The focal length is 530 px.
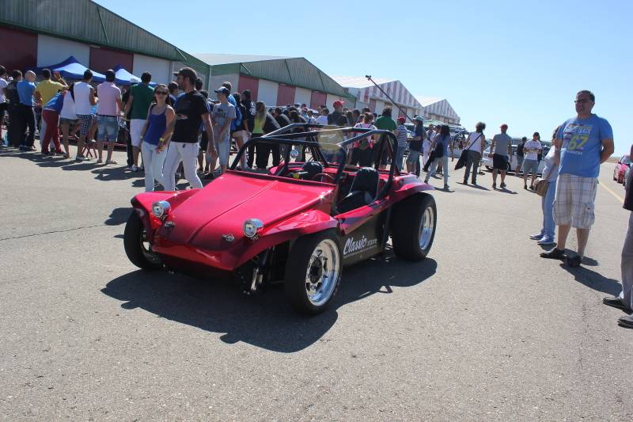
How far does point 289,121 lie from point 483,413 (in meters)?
9.83

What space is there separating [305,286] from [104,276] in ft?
5.68

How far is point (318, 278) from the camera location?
4012 millimetres

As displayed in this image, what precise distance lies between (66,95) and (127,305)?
8.57 meters

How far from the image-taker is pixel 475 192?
13453 millimetres

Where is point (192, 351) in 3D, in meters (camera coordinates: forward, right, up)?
(3.12, -0.72, -0.82)

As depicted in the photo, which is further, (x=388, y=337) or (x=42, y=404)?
(x=388, y=337)

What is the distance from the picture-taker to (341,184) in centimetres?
525

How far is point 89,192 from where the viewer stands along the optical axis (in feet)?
25.1

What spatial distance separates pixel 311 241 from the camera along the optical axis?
3695 millimetres

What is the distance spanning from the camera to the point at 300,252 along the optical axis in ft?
11.9

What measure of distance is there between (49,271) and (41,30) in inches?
806

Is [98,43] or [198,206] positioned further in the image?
[98,43]

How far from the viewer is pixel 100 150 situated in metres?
10.8

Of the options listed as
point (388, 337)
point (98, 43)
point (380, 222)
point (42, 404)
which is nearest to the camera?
point (42, 404)

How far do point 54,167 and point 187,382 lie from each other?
796 cm

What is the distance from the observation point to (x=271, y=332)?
3.52 m

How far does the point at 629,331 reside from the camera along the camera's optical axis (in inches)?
169

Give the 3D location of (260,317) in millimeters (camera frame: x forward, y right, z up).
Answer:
(3754, -392, -745)

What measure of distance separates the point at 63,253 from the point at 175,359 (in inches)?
91.5

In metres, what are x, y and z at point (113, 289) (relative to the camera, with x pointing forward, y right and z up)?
(4.01, -1.52, -0.59)

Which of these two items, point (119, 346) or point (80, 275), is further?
point (80, 275)

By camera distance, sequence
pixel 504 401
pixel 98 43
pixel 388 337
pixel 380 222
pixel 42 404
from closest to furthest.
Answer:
pixel 42 404, pixel 504 401, pixel 388 337, pixel 380 222, pixel 98 43
